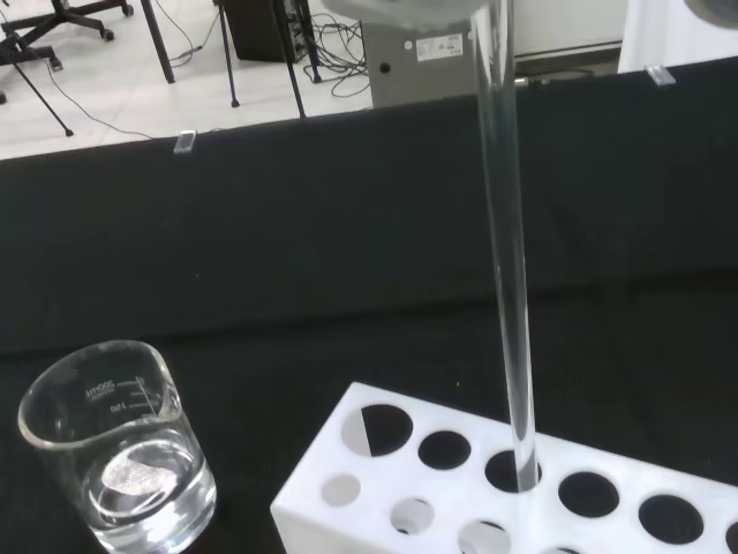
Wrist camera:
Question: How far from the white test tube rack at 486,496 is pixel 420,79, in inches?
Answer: Approximately 80.8 inches.

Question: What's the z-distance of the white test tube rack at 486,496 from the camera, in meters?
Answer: Approximately 0.269 meters.

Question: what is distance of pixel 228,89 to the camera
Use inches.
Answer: Approximately 111.3 inches.

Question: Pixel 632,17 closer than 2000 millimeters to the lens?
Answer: Yep.

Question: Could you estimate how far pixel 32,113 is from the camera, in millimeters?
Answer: Approximately 2893 millimeters.

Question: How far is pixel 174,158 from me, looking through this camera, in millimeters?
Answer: Approximately 731 millimeters.

